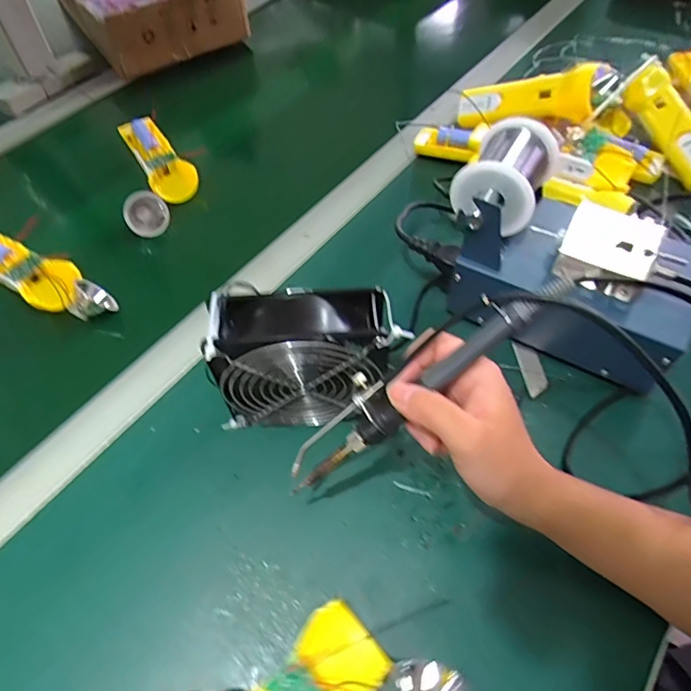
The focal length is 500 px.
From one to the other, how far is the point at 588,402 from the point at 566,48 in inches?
22.58

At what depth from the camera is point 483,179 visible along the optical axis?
381 millimetres

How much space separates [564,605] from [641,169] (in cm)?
45.1

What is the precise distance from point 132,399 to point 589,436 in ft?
1.22

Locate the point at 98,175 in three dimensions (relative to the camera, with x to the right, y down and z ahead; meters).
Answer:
(-0.391, -0.269, 0.785)

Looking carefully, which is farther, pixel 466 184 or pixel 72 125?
pixel 72 125

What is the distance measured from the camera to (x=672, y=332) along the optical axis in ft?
1.19

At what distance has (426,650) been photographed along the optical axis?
1.034 feet

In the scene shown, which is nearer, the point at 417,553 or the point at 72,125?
the point at 417,553

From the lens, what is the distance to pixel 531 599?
1.082 feet

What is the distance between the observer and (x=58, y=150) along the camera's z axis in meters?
0.77

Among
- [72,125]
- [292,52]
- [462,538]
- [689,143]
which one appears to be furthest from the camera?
[292,52]

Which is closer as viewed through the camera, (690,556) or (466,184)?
(690,556)

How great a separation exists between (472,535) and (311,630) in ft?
0.42

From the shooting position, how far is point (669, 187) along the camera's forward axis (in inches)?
20.30

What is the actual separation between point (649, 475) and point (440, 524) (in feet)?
0.53

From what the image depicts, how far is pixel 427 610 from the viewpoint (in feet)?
1.08

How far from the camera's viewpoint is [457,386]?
30.5 cm

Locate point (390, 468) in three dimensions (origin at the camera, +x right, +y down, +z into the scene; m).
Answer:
(0.035, 0.096, 0.385)

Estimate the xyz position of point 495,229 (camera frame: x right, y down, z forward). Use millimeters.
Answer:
(113, -87, 373)

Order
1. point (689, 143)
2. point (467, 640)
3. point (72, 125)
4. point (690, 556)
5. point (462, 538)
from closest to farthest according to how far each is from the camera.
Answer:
point (690, 556)
point (467, 640)
point (462, 538)
point (689, 143)
point (72, 125)

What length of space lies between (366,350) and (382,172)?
32.6cm

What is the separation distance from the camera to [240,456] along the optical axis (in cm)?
39.4
